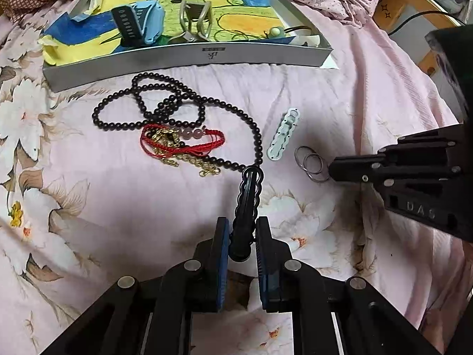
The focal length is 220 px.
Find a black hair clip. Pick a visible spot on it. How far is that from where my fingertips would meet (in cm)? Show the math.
Where the fingertips would meet: pixel (239, 225), depth: about 13.1 cm
Black hair clip: pixel (247, 199), depth: about 12.0 cm
Forward = object depth - fingertip depth = 12.0 - 13.1 = -1.1 cm
Right of the fingertips: about 0.5 cm
Down from the fingertips: about -1.8 cm
Straight-line distance = sqrt(forward^2 + right^2 + down^2) = sqrt((-1.1)^2 + 0.5^2 + (-1.8)^2) = 2.2 cm
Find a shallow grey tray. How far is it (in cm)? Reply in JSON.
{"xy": [182, 60], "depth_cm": 19.5}
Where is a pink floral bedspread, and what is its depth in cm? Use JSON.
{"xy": [361, 101], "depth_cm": 24.6}
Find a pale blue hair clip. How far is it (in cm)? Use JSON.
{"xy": [282, 136], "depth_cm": 19.1}
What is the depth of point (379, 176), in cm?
12.5
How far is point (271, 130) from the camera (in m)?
0.191
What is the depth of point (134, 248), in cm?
12.1
